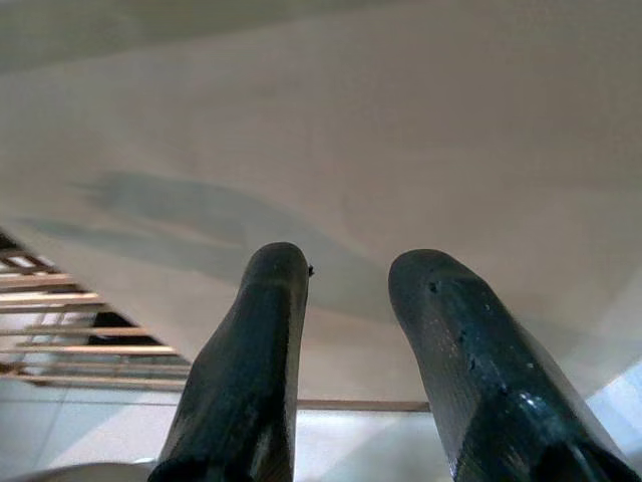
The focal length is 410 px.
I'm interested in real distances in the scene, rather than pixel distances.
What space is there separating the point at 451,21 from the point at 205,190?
16.9cm

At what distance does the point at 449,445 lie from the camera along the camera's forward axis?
0.071 metres

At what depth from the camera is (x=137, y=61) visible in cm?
18.2

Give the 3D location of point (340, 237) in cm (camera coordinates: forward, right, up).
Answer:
(28.5, 1.3, -0.1)

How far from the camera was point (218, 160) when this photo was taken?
23.2 cm

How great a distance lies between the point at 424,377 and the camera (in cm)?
8.4

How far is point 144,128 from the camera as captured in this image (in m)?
0.216

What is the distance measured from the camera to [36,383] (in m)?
0.894

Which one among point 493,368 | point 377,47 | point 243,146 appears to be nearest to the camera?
point 493,368

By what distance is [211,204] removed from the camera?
0.882ft

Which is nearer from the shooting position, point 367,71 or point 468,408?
point 468,408

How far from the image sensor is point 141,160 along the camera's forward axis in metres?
0.239

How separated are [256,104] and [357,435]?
66.6 centimetres

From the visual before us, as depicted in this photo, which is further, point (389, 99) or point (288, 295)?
point (389, 99)

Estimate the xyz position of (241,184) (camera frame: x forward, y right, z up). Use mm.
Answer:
(248, -49, 32)

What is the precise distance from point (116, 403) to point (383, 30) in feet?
3.001

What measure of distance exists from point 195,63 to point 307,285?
131 mm

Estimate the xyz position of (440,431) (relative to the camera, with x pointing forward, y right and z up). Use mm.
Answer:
(77, 23, -37)

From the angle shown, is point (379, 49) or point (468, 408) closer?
point (468, 408)

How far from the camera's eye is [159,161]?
23.8 centimetres

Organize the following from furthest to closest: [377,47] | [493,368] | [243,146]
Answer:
1. [243,146]
2. [377,47]
3. [493,368]

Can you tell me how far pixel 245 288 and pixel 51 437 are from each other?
1.019 m

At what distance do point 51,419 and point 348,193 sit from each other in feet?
3.077
